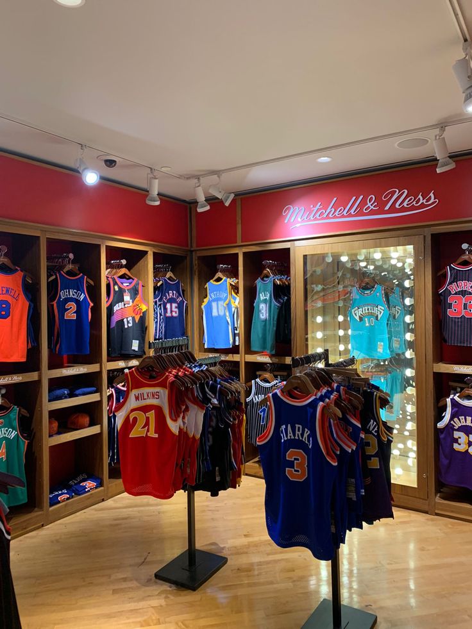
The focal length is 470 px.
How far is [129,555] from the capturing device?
3141 mm

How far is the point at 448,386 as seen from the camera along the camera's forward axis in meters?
3.96

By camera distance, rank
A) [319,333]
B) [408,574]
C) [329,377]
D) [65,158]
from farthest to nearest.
[319,333], [65,158], [408,574], [329,377]

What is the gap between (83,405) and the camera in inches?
164

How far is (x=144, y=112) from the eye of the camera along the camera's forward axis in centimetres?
283

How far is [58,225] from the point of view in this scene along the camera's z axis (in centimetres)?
372

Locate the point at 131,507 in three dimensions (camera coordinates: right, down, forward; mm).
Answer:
(-872, 1615, 3941)

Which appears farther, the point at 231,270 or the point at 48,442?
the point at 231,270

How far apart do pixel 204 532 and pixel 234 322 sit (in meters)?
1.99

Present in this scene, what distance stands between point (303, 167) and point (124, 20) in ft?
7.35

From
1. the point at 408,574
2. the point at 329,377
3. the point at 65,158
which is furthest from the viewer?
the point at 65,158

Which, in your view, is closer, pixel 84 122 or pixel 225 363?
pixel 84 122

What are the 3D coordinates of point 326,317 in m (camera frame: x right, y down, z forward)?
(0.83, 0.03, 4.30)

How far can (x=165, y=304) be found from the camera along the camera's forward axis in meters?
4.68

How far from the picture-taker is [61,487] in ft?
12.9

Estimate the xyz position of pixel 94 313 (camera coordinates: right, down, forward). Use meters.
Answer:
(-1.23, -0.01, 4.09)

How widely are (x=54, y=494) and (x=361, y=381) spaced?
2738 millimetres

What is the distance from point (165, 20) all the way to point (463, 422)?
330cm

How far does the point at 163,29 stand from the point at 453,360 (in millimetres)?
3352

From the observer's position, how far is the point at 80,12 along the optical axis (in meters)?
1.88

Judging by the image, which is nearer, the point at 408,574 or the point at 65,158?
the point at 408,574

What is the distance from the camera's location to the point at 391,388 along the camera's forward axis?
3.96 m

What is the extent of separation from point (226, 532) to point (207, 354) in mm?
1901
